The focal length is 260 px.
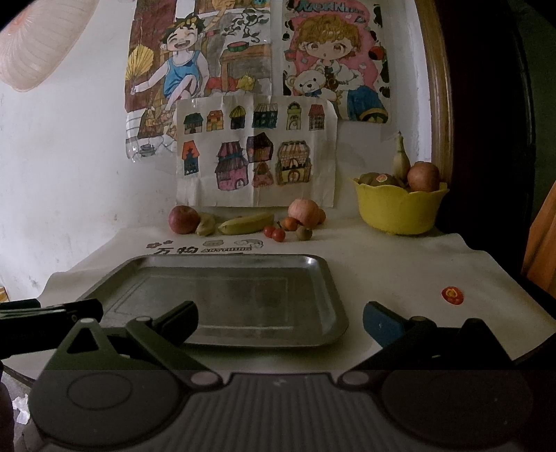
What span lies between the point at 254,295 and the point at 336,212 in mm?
375

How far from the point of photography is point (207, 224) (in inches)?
20.53

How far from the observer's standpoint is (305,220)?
51.8 cm

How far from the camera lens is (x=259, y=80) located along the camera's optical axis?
501 mm

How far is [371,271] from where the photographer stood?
0.35 m

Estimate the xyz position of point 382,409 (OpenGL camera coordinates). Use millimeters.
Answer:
(22, -35, -43)

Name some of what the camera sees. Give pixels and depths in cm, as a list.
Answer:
- yellow scalloped plastic bowl [400, 212]: 42.4 cm
- small brown round fruit [303, 233]: 46.8 cm
- pale pink apple [303, 212]: 51.4 cm
- dark red apple [183, 219]: 51.9 cm
- yellow-green banana [246, 223]: 51.6 cm
- rectangular metal tray [323, 278]: 31.0 cm

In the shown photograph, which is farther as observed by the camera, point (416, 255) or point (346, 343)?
point (416, 255)

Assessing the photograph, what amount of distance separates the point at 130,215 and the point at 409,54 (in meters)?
0.86

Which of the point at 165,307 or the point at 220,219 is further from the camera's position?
the point at 220,219

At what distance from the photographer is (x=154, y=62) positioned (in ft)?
1.52

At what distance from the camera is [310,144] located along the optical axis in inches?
21.87

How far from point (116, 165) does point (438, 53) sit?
82.6 cm

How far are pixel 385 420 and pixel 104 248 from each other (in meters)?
0.59

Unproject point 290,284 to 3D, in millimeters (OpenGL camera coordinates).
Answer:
(13, -55, -325)

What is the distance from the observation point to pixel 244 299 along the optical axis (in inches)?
11.74

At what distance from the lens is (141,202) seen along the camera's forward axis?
1.940 ft

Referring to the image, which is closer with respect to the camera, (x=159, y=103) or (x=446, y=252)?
(x=446, y=252)
